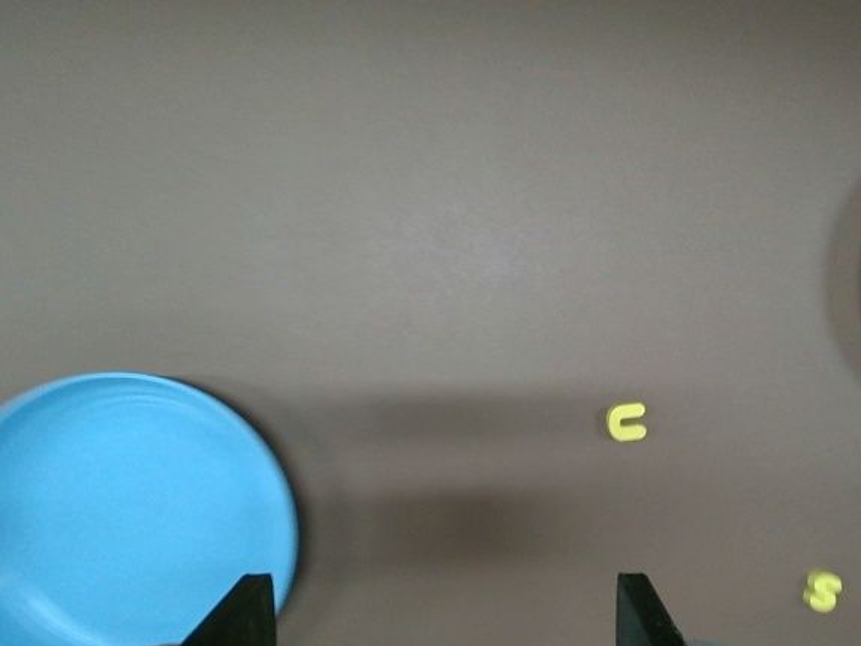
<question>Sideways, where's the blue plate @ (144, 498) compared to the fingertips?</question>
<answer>20.0 cm to the left</answer>
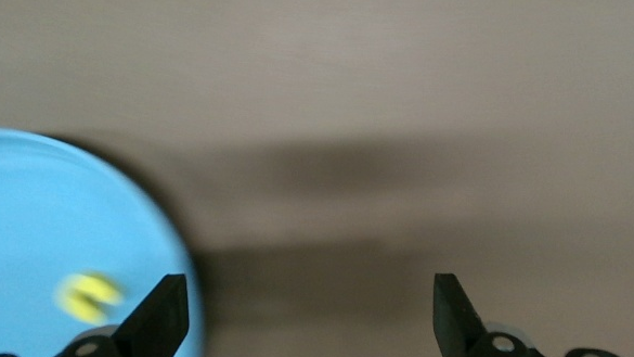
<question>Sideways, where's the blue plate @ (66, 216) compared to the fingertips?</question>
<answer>13.9 cm to the left</answer>
